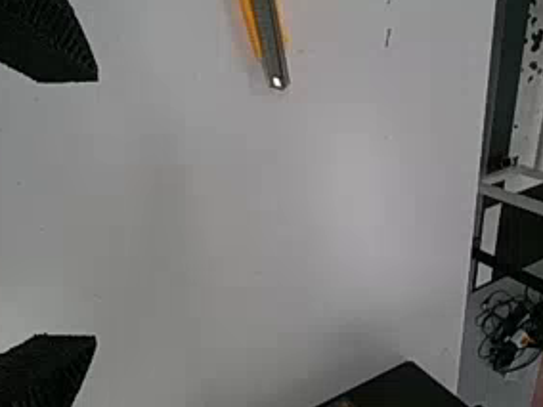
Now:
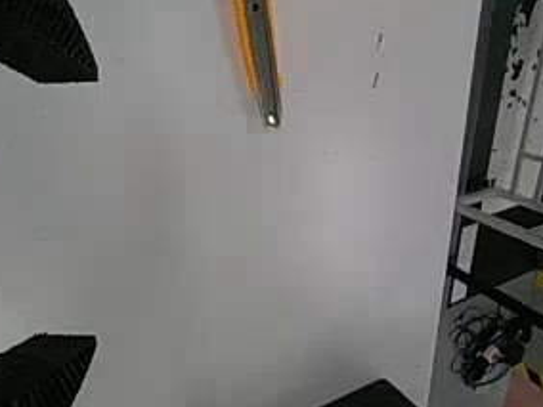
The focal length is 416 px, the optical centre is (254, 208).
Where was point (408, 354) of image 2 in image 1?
[435, 335]
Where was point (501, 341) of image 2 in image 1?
[530, 325]
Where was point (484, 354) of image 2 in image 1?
[512, 339]
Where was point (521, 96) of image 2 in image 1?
[541, 68]
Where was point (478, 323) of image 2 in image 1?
[506, 307]
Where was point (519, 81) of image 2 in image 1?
[539, 52]
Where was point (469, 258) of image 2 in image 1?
[493, 240]
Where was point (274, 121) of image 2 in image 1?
[280, 84]
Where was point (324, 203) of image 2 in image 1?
[338, 174]
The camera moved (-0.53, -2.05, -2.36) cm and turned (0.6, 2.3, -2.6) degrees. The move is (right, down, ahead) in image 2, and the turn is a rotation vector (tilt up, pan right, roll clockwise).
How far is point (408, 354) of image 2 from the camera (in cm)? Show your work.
In image 1: (435, 335)
Lens distortion: small
Corrected for the turn = (435, 335) rotated by (-0.6, -2.3, 2.6) degrees = (410, 345)
Parallax in y = 345 - 354 = -9 px, too small to triangulate
Depth by eye ~ 61.1 cm
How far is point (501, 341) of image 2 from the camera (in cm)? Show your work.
In image 1: (530, 325)
Lens distortion: small
Corrected for the turn = (530, 325) rotated by (-0.6, -2.3, 2.6) degrees = (502, 338)
Parallax in y = 338 - 341 = -3 px, too small to triangulate
Depth by eye ~ 222.9 cm
